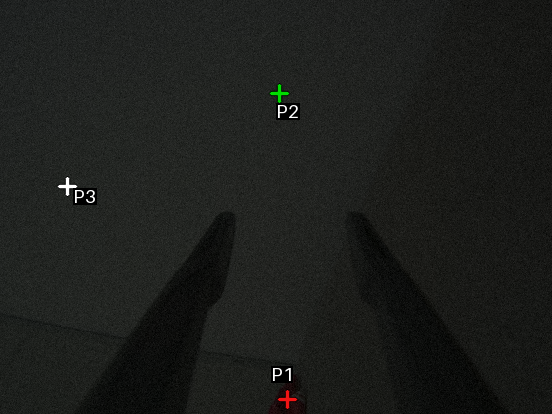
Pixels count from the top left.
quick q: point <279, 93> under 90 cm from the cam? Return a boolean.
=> True
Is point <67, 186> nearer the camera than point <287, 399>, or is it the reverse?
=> Closer: point <287, 399>
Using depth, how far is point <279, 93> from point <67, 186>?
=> That's roughly 58.6 cm.
